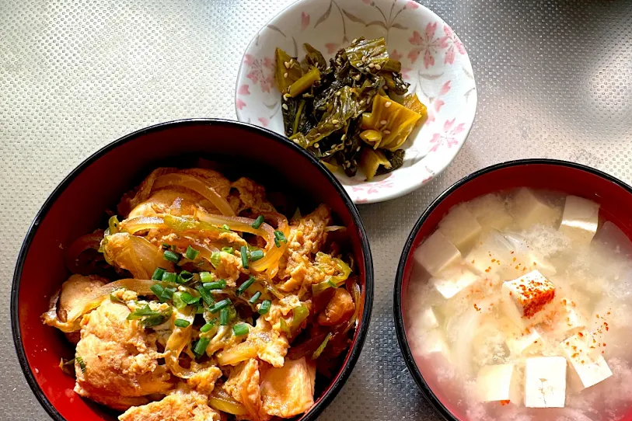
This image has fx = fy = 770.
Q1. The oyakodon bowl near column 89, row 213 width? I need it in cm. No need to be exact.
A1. I'd estimate 13cm.

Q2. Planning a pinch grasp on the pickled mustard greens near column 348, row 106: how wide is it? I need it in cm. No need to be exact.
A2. Best guess: 6cm.

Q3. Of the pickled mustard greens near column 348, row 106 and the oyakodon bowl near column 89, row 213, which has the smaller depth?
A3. The oyakodon bowl is nearer the lens.

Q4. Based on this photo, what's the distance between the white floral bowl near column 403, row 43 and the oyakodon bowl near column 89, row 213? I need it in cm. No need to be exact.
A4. Roughly 16cm.

